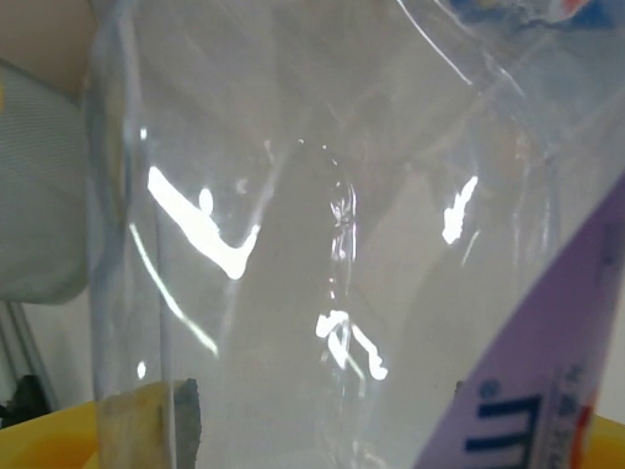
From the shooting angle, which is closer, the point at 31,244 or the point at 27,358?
the point at 31,244

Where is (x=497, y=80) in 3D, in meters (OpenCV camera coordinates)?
(0.092, -0.076, 0.236)

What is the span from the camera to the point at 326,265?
0.269m

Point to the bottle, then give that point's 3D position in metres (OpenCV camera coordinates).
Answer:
(358, 184), at (0.026, -0.028, 0.269)

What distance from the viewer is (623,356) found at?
179 mm

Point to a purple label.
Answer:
(543, 417)

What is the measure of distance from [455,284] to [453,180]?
0.053 m

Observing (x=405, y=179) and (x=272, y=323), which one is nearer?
(x=405, y=179)

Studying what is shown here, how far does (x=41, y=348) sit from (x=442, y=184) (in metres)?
0.457

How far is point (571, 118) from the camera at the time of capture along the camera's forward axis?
0.699 feet

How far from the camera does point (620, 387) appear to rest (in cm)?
17.7

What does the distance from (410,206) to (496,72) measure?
79mm

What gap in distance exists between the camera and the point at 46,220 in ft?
1.333

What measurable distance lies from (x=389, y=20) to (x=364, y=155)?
0.262 ft

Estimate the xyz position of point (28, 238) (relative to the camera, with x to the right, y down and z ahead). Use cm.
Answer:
(-23.5, 0.3, 40.1)

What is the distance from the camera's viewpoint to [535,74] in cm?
22.5

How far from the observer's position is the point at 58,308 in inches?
19.49

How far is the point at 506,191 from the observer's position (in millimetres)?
224

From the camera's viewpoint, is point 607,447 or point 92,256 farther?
point 92,256
